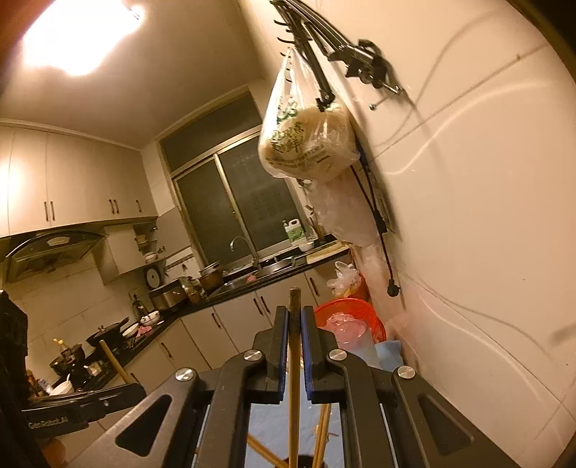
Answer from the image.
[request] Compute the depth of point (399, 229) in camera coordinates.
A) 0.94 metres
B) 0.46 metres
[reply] B
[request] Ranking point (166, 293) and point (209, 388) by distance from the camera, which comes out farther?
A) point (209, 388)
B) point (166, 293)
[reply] B
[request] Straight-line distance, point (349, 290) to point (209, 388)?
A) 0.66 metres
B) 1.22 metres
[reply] B
